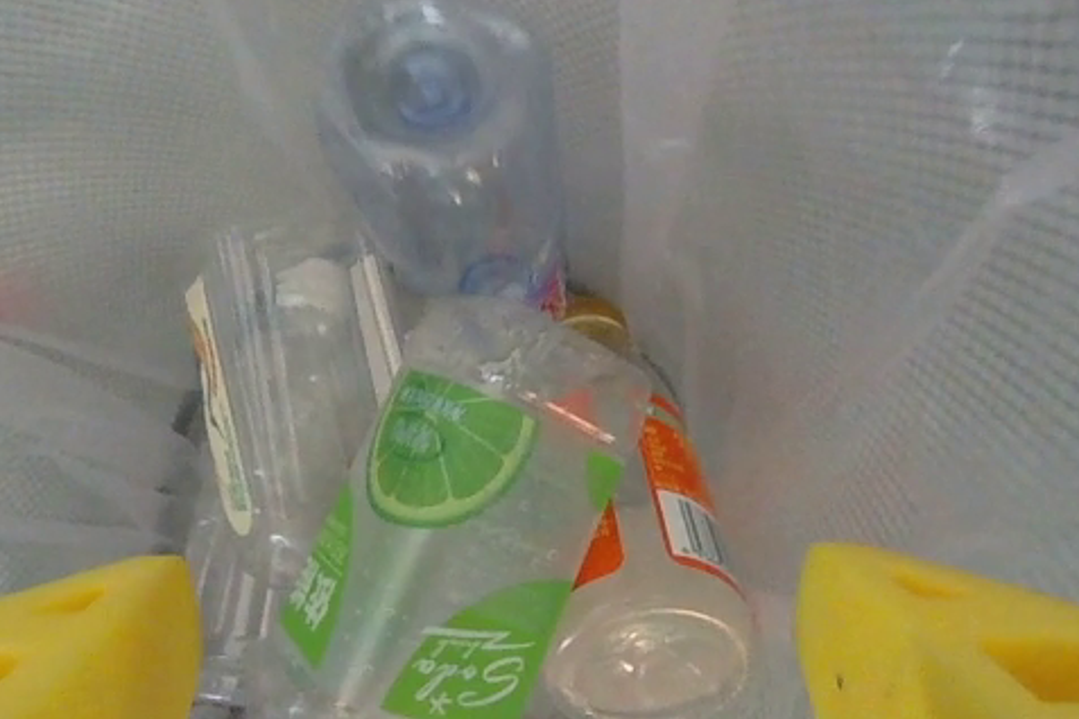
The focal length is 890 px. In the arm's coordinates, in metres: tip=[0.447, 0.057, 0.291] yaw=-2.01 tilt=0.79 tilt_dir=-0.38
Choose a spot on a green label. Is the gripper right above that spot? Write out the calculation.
Green label: at (467, 681)
Going straight down, the gripper lands at: (527, 586)
Offset right in the image ≈ -0.016 m
Offset up in the image ≈ -0.021 m
Image right, in the arm's axes = (cos(yaw), sin(yaw)) = (cos(-2.01), sin(-2.01)) = (-0.425, -0.905)
Image up, in the arm's axes = (-sin(yaw), cos(yaw)) = (0.905, -0.425)
Move = offset right × image right + offset up × image up = -0.016 × (-0.425, -0.905) + (-0.021) × (0.905, -0.425) = (-0.012, 0.023) m
Goal = tip + move = (0.447, 0.057) + (-0.012, 0.023) = (0.435, 0.080) m
Length of the move = √((-0.012)² + 0.023²) = 0.026 m
Lined up (within 0.02 m)? 0.026 ≥ 0.02, so no
